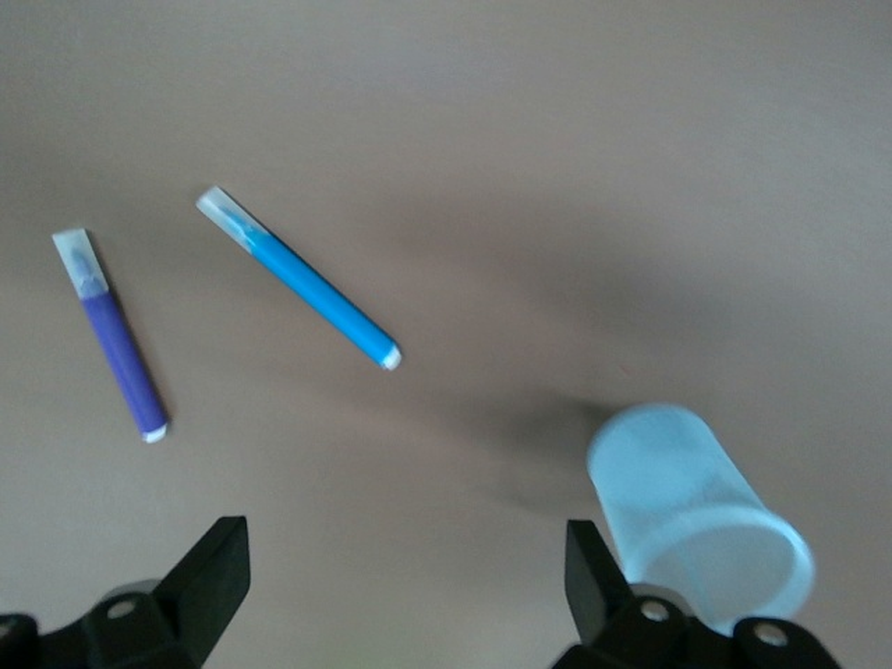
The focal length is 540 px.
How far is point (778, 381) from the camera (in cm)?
32.5
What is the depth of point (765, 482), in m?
0.358
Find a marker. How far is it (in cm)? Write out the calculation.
Location: (215, 202)
Edges: (203, 194), (399, 363)
Size in the image = sqrt((399 - 203)^2 + (363 - 194)^2) = 259 px
Real size ≈ 13.8 cm
Depth = focal length * real size / size in the image = 540 * 13.8 / 259 = 28.8 cm
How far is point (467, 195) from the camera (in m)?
0.281
